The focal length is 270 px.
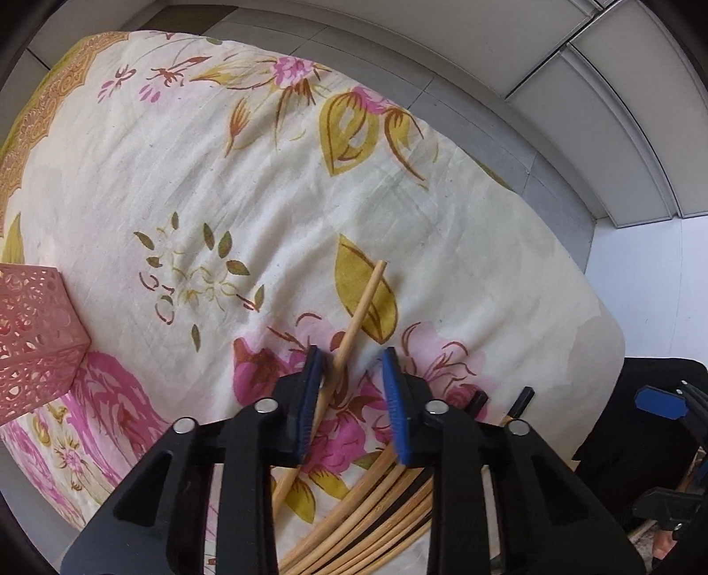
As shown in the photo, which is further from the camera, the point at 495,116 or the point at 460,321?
the point at 495,116

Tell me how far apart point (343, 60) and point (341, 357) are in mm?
616

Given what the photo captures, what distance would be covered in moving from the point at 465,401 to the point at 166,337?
0.544ft

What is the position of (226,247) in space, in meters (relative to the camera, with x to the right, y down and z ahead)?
(-0.061, -0.020, 0.120)

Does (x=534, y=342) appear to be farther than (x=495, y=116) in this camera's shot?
No

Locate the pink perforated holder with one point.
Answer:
(31, 335)

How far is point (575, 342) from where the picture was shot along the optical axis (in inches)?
5.51

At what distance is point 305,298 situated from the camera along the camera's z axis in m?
0.124

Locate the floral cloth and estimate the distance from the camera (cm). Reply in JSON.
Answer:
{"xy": [221, 155], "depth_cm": 11.8}

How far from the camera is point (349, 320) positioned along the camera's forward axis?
126 mm

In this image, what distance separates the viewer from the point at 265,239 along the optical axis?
0.122 metres

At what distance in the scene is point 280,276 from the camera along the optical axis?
0.123 meters

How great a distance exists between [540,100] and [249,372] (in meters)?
0.595

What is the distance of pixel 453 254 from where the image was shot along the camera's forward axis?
0.130m

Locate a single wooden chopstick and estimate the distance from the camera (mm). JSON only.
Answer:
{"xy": [361, 304], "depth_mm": 125}

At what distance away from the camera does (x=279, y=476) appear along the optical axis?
4.91 inches

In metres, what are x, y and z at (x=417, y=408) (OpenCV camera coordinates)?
(0.020, 0.036, 0.076)

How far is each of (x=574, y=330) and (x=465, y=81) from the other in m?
0.552

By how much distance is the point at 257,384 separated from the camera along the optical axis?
0.123m

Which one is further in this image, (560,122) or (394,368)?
(560,122)
